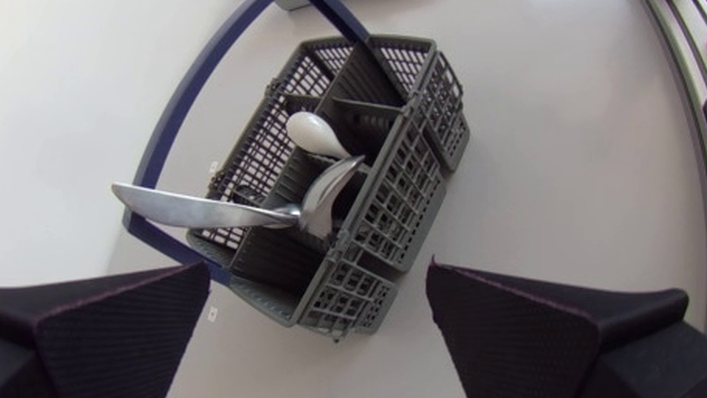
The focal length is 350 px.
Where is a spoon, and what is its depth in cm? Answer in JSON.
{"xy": [308, 129], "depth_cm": 25.4}
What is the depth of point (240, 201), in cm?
30.8
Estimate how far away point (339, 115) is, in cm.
28.0
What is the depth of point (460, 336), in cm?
8.4
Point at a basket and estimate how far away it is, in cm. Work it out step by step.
Position in the image: (373, 81)
Opposite edges: (247, 125), (431, 222)
Span in pixels = sqrt((431 - 247)**2 + (222 - 125)**2) = 208 px
Physical span ~ 18.5 cm
Distance = focal length * physical span / span in pixels = 350 * 18.5 / 208 = 31.1 cm
